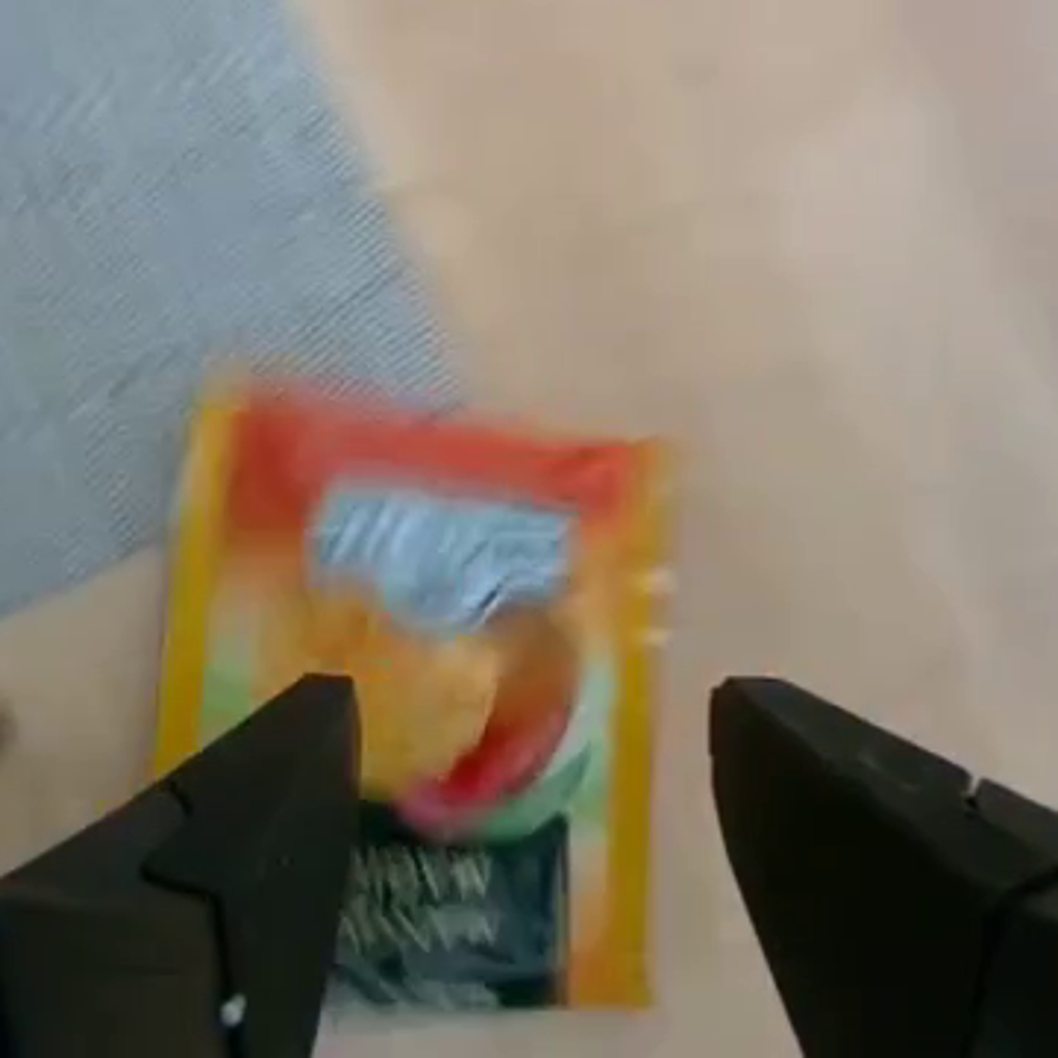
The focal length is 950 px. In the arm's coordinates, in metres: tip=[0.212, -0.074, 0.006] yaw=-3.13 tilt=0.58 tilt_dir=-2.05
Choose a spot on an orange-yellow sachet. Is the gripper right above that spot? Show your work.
Orange-yellow sachet: pixel (424, 692)
Where the gripper would land: (496, 694)
Gap right in the picture ≈ -0.010 m
Gap up in the picture ≈ 0.000 m
Picture right, in the arm's axes = (cos(yaw), sin(yaw)) = (cos(-3.13), sin(-3.13)) = (-1.000, -0.012)
Picture up, in the arm's axes = (-sin(yaw), cos(yaw)) = (0.012, -1.000)
Move = gap right · picture right + gap up · picture up = -0.010 · (-1.000, -0.012) + 0.000 · (0.012, -1.000) = (0.010, 0.000) m
Target = tip + move = (0.212, -0.074) + (0.010, 0.000) = (0.222, -0.074) m
Distance to move = √(0.010² + 0.000²) = 0.010 m
Lined up (within 0.02 m)? 0.010 < 0.02, so yes
